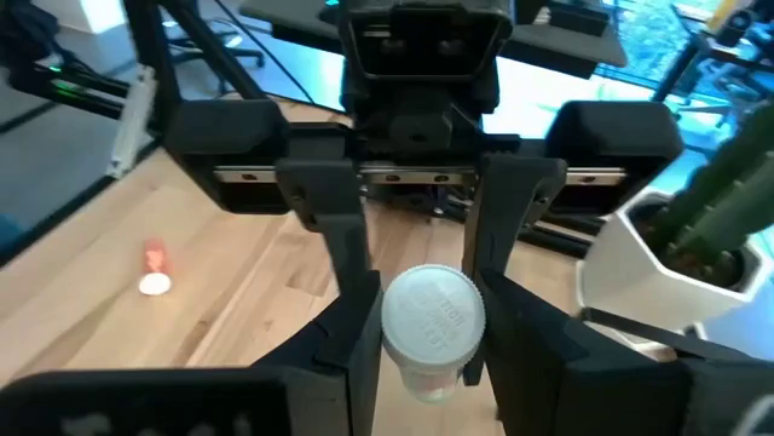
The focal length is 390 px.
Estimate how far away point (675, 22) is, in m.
2.516
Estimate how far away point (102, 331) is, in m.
0.367
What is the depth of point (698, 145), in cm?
262.8
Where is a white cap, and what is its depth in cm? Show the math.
Position in the image: (433, 316)
Edge pixels: (432, 265), (432, 372)
Size in pixels = 372 − 265 = 107 px
Actual size ≈ 2.6 cm
Distance = focal length × actual size ÷ size in pixels = 390 × 2.6 ÷ 107 = 9.5 cm
